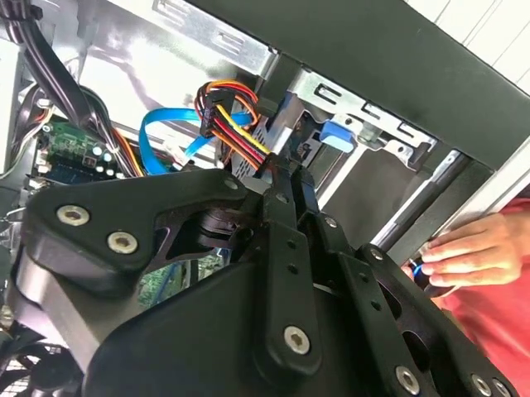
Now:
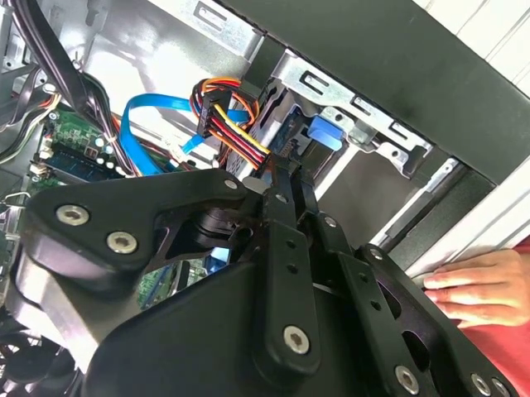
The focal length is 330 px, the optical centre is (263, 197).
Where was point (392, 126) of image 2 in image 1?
[400, 127]
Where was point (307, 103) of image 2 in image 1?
[319, 111]
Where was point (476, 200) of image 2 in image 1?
[477, 187]
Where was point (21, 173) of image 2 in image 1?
[18, 187]
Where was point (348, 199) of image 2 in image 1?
[349, 187]
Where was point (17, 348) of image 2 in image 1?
[37, 358]
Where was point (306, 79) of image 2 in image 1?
[320, 91]
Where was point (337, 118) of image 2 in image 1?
[347, 122]
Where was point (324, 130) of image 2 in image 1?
[335, 134]
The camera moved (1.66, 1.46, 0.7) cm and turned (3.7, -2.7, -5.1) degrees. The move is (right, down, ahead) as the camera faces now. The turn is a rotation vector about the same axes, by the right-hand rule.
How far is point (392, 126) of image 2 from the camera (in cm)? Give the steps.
Same point in image 1: (400, 127)
Lens distortion: small
Without the rotation = (400, 127) rotated by (-3.7, 2.7, 5.1) degrees = (422, 161)
Parallax in y = 161 − 126 = 35 px
Pixels from centre = 161 − 197 = -36 px
Depth = (focal length × move down − pixels from centre × move ahead) ÷ parallax = (330 × 1.46 − (-36) × 0.7) ÷ 35 = (481.8 − (-25.2)) ÷ 35 = 507 ÷ 35 = 14.5 cm
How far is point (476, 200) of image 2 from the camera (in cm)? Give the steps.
Same point in image 1: (477, 187)
Lens distortion: small
Without the rotation = (477, 187) rotated by (-3.7, 2.7, 5.1) degrees = (499, 229)
Parallax in y = 229 − 200 = 29 px
Pixels from centre = 229 − 197 = 32 px
Depth = (focal length × move down − pixels from centre × move ahead) ÷ parallax = (330 × 1.46 − 32 × 0.7) ÷ 29 = (481.8 − 22.4) ÷ 29 = 459.4 ÷ 29 = 15.8 cm
